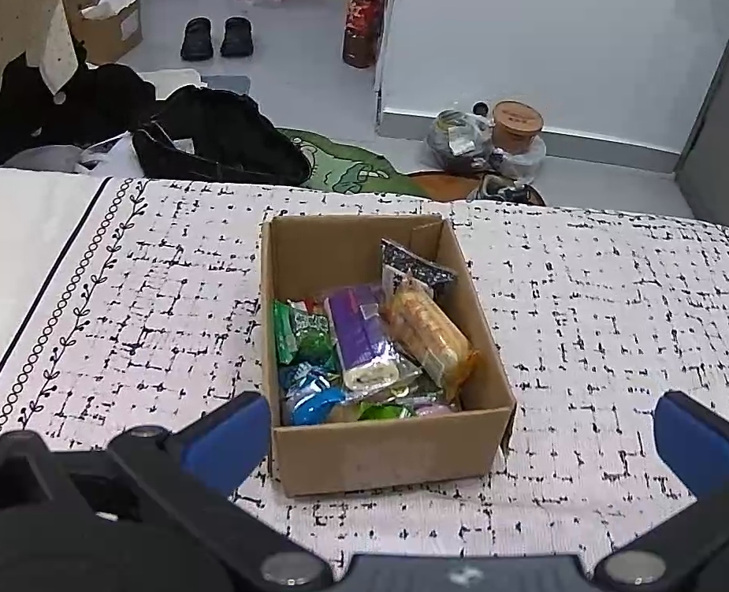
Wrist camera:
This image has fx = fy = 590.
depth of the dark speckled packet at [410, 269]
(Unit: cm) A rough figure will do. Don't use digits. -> Forty-six centimetres
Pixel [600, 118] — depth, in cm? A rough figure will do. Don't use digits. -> One hundred fifty centimetres
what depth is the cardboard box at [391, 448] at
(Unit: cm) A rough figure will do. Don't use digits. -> Thirty-five centimetres
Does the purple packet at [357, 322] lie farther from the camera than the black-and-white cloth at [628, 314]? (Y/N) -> N
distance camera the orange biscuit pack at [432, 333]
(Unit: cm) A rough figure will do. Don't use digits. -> Forty-one centimetres
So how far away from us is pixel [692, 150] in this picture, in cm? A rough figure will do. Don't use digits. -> One hundred fifty centimetres
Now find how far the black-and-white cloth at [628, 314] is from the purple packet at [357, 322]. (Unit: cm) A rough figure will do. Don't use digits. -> Twenty-seven centimetres
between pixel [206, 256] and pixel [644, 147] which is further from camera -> Pixel [644, 147]
